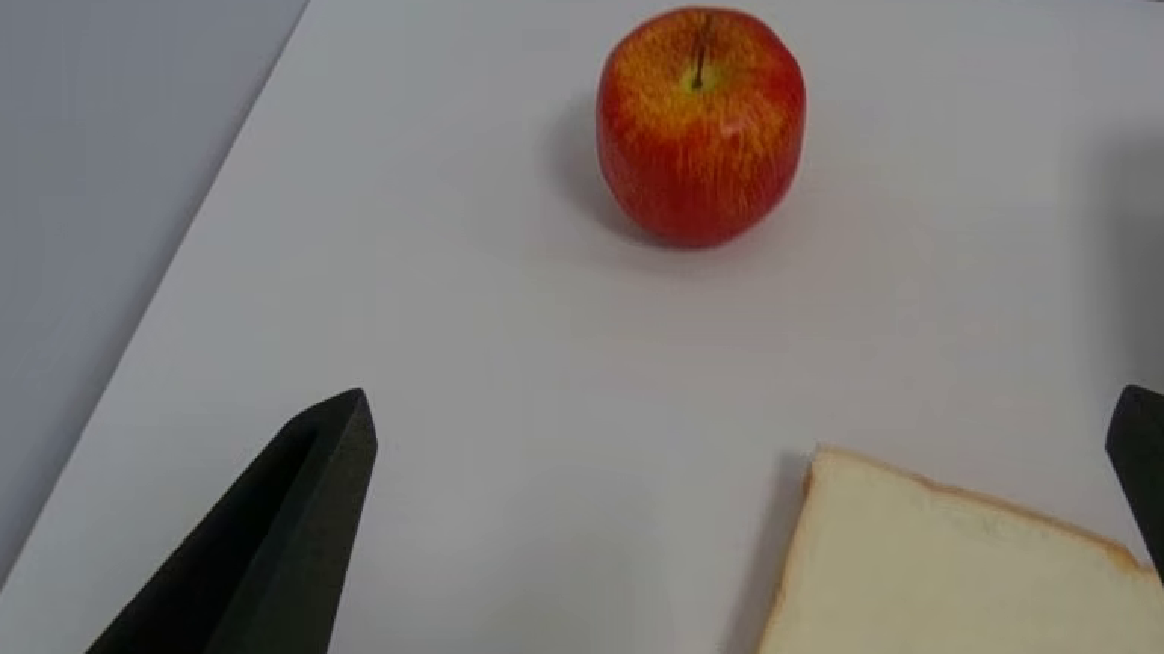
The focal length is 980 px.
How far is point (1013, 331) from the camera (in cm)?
36.5
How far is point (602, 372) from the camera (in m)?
0.351
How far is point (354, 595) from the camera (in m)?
0.307
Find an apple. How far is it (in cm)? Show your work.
Pixel: (703, 97)
Opposite edges: (700, 8), (700, 245)
Span in pixels = 245 - 8 = 237 px
Real span ≈ 8.2 cm
Distance = focal length × real span / span in pixels = 980 × 8.2 / 237 = 33.9 cm
